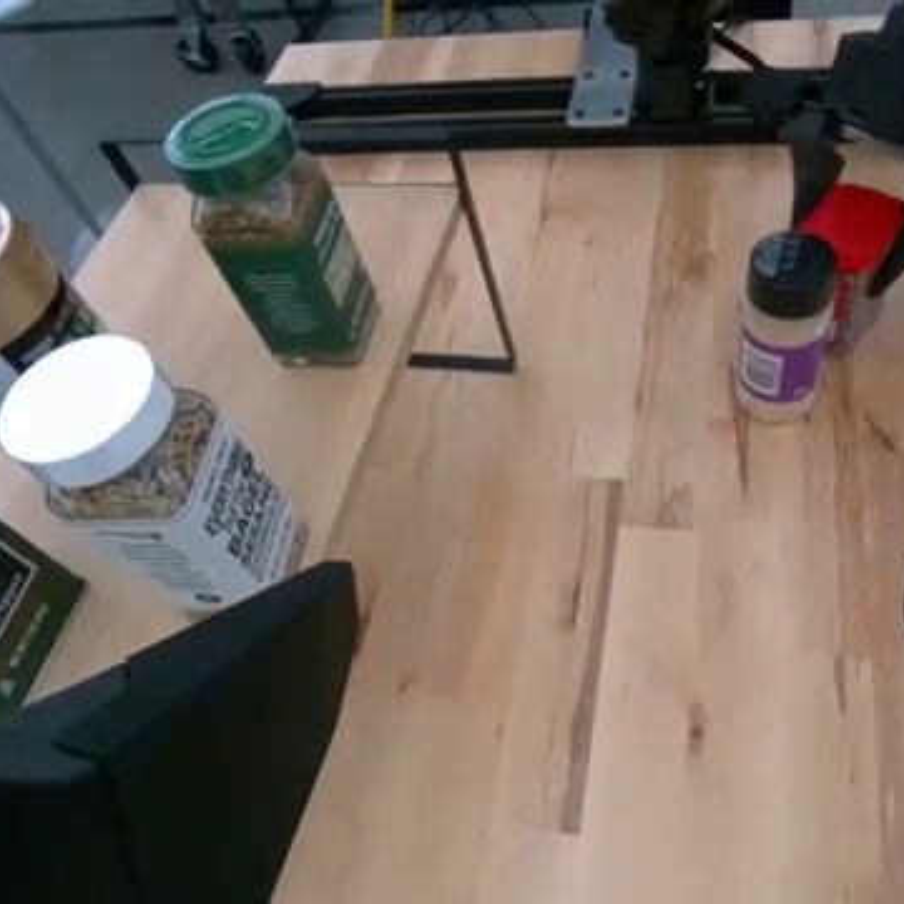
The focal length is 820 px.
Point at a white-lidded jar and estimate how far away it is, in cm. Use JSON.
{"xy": [126, 440], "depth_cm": 21.7}
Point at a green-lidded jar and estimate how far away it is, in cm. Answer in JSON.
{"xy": [269, 224], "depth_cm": 29.6}
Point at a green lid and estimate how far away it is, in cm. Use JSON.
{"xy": [232, 139], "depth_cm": 28.3}
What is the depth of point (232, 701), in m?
0.076
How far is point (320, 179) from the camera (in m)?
0.312
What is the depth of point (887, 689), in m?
0.396
